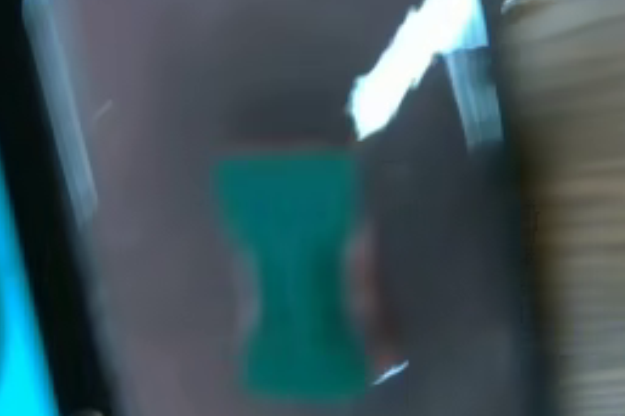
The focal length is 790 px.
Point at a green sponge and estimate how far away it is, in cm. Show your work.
Position in the image: (285, 190)
Edges: (284, 151), (302, 401)
Size in the image = √((302 - 284)² + (401 - 151)²) = 251 px
True size ≈ 10.3 cm
Distance from the camera = focal length × true size / size in the image = 790 × 10.3 / 251 = 32.4 cm
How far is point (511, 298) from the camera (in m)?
0.295
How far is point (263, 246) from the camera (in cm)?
31.1
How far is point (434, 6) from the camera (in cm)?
27.9
